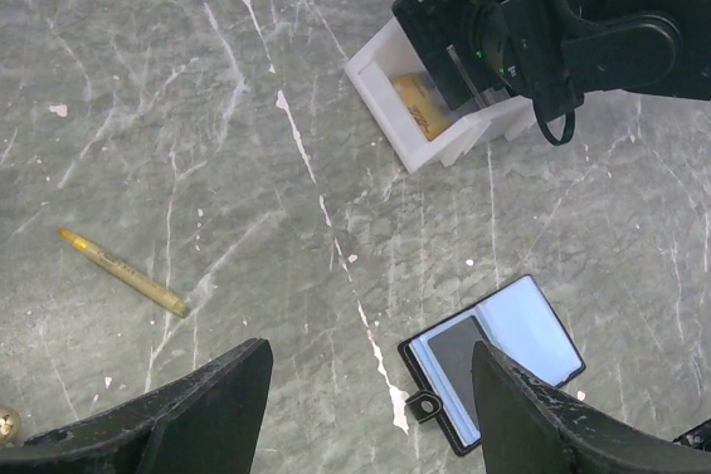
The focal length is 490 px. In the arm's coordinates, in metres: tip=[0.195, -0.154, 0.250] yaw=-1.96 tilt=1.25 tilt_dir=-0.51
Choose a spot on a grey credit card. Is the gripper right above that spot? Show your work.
Grey credit card: pixel (451, 346)
Going straight down, the gripper lands at: (287, 427)
Error right in the image ≈ 0.129 m
Error up in the image ≈ 0.069 m
Image right, in the arm's axes = (cos(yaw), sin(yaw)) = (cos(-1.96), sin(-1.96)) = (-0.379, -0.925)
Image up, in the arm's axes = (-sin(yaw), cos(yaw)) = (0.925, -0.379)
Move = error right × image right + error up × image up = 0.129 × (-0.379, -0.925) + 0.069 × (0.925, -0.379) = (0.015, -0.145) m
Goal = tip + move = (0.195, -0.154) + (0.015, -0.145) = (0.210, -0.299) m
Distance to move = √(0.015² + (-0.145)²) = 0.146 m
Lined up (within 0.02 m)? 0.146 ≥ 0.02, so no
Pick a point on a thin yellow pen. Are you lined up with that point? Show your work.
Thin yellow pen: pixel (107, 260)
Going straight down, the gripper lands at: (287, 427)
Error right in the image ≈ -0.140 m
Error up in the image ≈ 0.111 m
Image right, in the arm's axes = (cos(yaw), sin(yaw)) = (cos(-1.96), sin(-1.96)) = (-0.379, -0.925)
Image up, in the arm's axes = (-sin(yaw), cos(yaw)) = (0.925, -0.379)
Move = error right × image right + error up × image up = -0.140 × (-0.379, -0.925) + 0.111 × (0.925, -0.379) = (0.156, 0.087) m
Goal = tip + move = (0.195, -0.154) + (0.156, 0.087) = (0.351, -0.067) m
Distance to move = √(0.156² + 0.087²) = 0.179 m
Lined up (within 0.02 m)? 0.179 ≥ 0.02, so no
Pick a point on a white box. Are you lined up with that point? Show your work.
White box: pixel (386, 57)
Going straight down, the gripper lands at: (287, 427)
Error right in the image ≈ 0.057 m
Error up in the image ≈ 0.324 m
Image right, in the arm's axes = (cos(yaw), sin(yaw)) = (cos(-1.96), sin(-1.96)) = (-0.379, -0.925)
Image up, in the arm's axes = (-sin(yaw), cos(yaw)) = (0.925, -0.379)
Move = error right × image right + error up × image up = 0.057 × (-0.379, -0.925) + 0.324 × (0.925, -0.379) = (0.278, -0.176) m
Goal = tip + move = (0.195, -0.154) + (0.278, -0.176) = (0.473, -0.330) m
Distance to move = √(0.278² + (-0.176)²) = 0.329 m
Lined up (within 0.02 m)? 0.329 ≥ 0.02, so no
